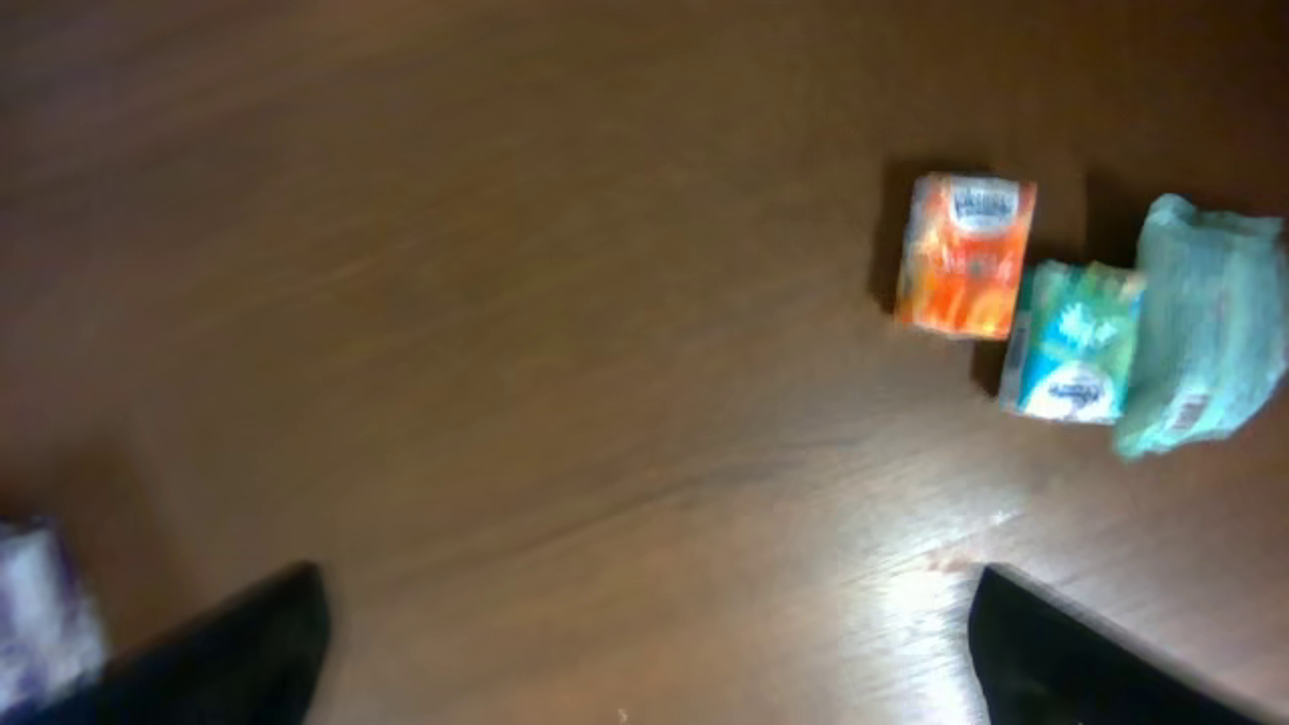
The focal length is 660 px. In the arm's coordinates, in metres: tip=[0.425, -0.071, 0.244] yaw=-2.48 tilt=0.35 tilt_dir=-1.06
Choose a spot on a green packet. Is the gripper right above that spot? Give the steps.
Green packet: pixel (1068, 369)
Spot straight below the gripper: (615, 389)
Gap right in the picture ≈ 0.227 m
Gap up in the picture ≈ 0.013 m
Picture right, in the arm's axes = (cos(yaw), sin(yaw)) = (cos(-2.48), sin(-2.48)) = (-0.789, -0.614)
Picture up, in the arm's axes = (-sin(yaw), cos(yaw)) = (0.614, -0.789)
Move = gap right × picture right + gap up × picture up = 0.227 × (-0.789, -0.614) + 0.013 × (0.614, -0.789) = (-0.171, -0.150) m
Goal = tip + move = (0.425, -0.071) + (-0.171, -0.150) = (0.254, -0.221) m
Length of the move = √((-0.171)² + (-0.150)²) = 0.227 m
Lined up (within 0.02 m)? 0.227 ≥ 0.02, so no
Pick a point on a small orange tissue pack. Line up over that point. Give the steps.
Small orange tissue pack: pixel (973, 212)
Spot straight below the gripper: (615, 389)
Gap right in the picture ≈ 0.176 m
Gap up in the picture ≈ 0.091 m
Picture right, in the arm's axes = (cos(yaw), sin(yaw)) = (cos(-2.48), sin(-2.48)) = (-0.789, -0.614)
Picture up, in the arm's axes = (-sin(yaw), cos(yaw)) = (0.614, -0.789)
Move = gap right × picture right + gap up × picture up = 0.176 × (-0.789, -0.614) + 0.091 × (0.614, -0.789) = (-0.083, -0.180) m
Goal = tip + move = (0.425, -0.071) + (-0.083, -0.180) = (0.342, -0.251) m
Length of the move = √((-0.083)² + (-0.180)²) = 0.198 m
Lined up to begin with (within 0.02 m)? 0.198 ≥ 0.02, so no
